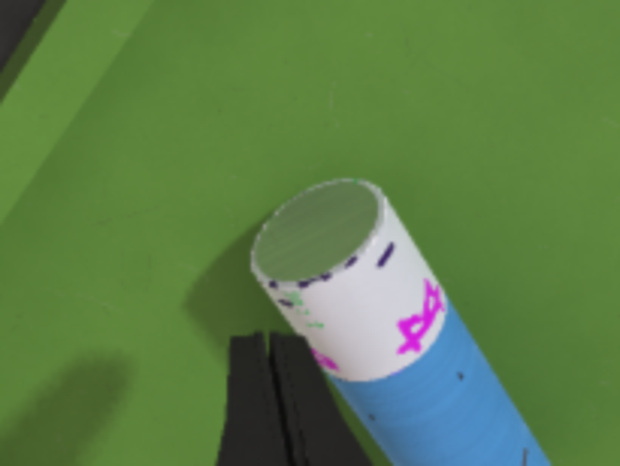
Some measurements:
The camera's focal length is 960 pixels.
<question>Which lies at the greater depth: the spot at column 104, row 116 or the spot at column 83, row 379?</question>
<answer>The more distant is the spot at column 83, row 379.</answer>
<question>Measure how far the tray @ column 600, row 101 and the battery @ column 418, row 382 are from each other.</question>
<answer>The distance is about 1.6 in.</answer>
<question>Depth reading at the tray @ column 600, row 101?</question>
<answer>About 4.9 in.</answer>
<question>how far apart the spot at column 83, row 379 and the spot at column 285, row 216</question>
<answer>Straight line: 1.6 in.</answer>
